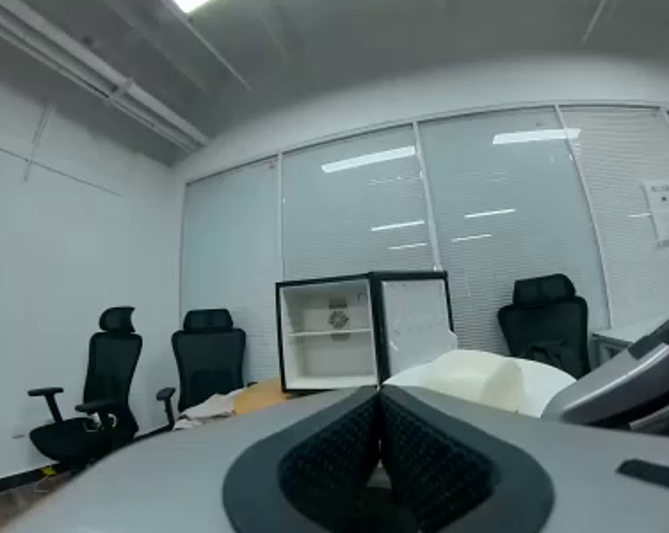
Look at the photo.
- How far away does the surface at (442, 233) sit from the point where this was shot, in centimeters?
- 157.6 cm from the camera.
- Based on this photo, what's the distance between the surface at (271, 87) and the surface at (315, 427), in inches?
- 113.2 in or so.
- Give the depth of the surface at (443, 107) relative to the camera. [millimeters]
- I'd estimate 1678 mm.
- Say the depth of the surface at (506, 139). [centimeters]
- Approximately 149.6 cm.
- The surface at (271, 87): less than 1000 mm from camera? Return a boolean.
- false
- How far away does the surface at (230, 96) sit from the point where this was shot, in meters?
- Maybe 2.452 m.
